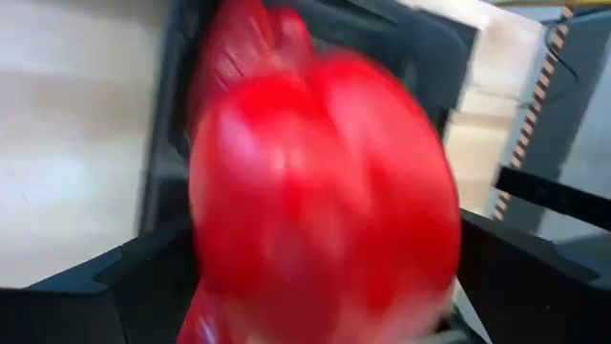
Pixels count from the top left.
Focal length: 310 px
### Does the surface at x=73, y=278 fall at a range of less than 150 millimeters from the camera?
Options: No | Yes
Yes

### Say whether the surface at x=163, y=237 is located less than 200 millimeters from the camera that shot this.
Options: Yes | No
Yes

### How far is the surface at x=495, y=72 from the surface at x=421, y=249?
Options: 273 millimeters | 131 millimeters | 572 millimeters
273 millimeters

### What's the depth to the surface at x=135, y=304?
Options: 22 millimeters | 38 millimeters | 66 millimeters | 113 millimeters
66 millimeters

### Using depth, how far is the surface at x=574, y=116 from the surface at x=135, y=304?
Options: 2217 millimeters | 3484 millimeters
2217 millimeters

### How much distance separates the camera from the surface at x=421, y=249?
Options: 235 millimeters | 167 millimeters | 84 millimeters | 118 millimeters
84 millimeters

